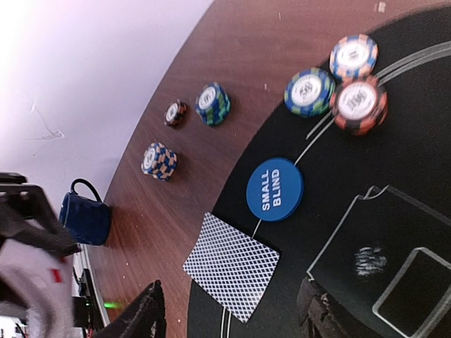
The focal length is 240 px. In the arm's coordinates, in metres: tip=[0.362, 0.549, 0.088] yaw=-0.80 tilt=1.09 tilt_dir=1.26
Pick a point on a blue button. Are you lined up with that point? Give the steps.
Blue button: pixel (275, 190)
Going straight down, the gripper lands at: (305, 286)
Offset right in the picture ~ -0.014 m
Offset up in the picture ~ 0.071 m
Picture right, in the arm's axes = (cos(yaw), sin(yaw)) = (cos(-0.80), sin(-0.80)) = (0.697, -0.717)
Picture up, in the arm's axes = (-sin(yaw), cos(yaw)) = (0.717, 0.697)
Move = offset right * picture right + offset up * picture up = -0.014 * (0.697, -0.717) + 0.071 * (0.717, 0.697) = (0.041, 0.060) m
Target = tip + move = (0.362, 0.549) + (0.041, 0.060) = (0.403, 0.609) m
Length of the move = sqrt(0.041**2 + 0.060**2) = 0.073 m
Lined up (within 0.02 m)? 0.073 >= 0.02, so no
